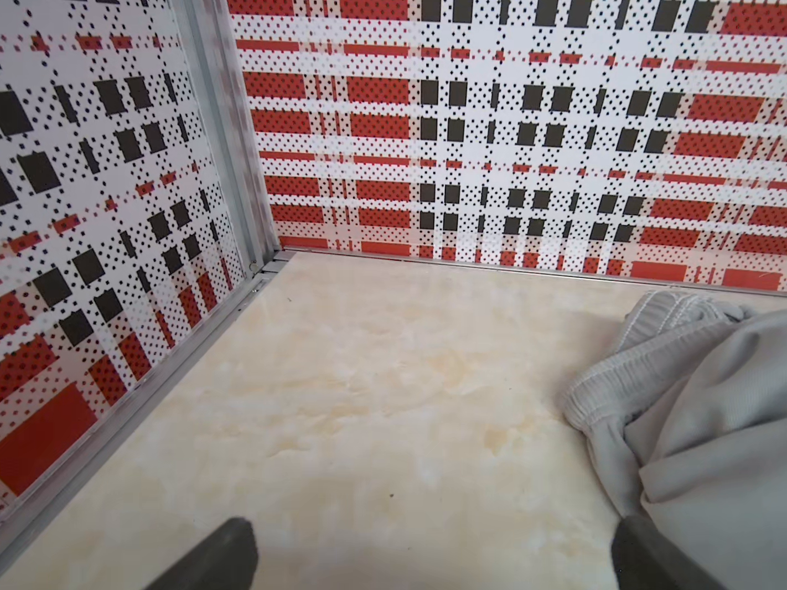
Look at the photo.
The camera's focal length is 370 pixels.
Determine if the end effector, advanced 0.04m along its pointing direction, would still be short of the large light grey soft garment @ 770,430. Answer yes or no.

yes

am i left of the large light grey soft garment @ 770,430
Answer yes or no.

yes

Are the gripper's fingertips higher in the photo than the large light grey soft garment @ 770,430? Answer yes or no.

no

